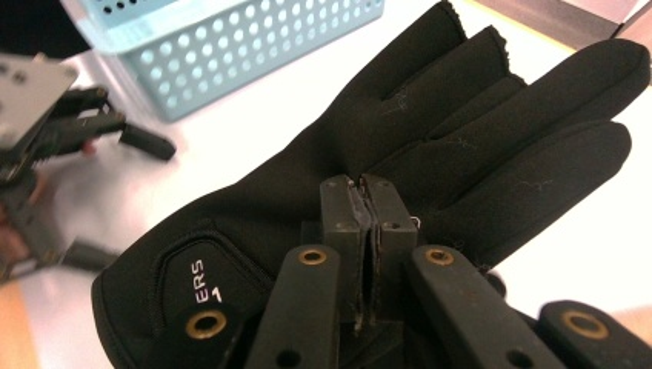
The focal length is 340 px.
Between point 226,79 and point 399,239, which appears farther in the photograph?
point 226,79

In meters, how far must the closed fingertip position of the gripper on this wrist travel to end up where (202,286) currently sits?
0.064

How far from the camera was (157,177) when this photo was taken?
27.5cm

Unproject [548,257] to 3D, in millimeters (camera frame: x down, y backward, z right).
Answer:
(50, -226, 151)

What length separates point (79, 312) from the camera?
219mm

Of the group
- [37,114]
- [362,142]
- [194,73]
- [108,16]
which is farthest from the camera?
[108,16]

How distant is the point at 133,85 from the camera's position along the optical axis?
33.2cm

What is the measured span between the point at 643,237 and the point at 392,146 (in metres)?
0.232

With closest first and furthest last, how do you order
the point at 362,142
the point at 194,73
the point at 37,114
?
the point at 362,142
the point at 37,114
the point at 194,73

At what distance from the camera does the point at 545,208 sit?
3.87 inches

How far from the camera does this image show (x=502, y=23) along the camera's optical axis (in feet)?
1.215

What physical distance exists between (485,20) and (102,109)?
0.393m

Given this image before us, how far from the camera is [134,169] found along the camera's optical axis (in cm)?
28.0

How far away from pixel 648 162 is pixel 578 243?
0.346 ft

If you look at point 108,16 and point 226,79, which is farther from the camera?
point 108,16

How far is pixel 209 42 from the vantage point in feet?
0.899

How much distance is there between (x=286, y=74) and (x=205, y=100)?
0.083 m

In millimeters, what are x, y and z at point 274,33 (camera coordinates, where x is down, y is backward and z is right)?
(-139, -306, -47)

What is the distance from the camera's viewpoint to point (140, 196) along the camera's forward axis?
0.266m

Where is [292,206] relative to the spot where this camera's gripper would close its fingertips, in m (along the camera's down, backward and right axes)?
(0.002, -0.019, -0.022)

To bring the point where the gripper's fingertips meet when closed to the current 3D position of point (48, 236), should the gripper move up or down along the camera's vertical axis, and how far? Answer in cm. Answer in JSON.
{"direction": "down", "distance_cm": 2.6}

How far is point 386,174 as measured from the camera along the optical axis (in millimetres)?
120

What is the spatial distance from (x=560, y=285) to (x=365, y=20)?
0.309 meters

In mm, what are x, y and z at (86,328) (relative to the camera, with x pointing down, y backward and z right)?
(93, -214, -154)

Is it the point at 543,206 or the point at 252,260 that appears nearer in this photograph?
the point at 543,206

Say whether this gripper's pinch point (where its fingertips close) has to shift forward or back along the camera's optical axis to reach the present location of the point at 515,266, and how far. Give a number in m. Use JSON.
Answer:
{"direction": "forward", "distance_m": 0.111}
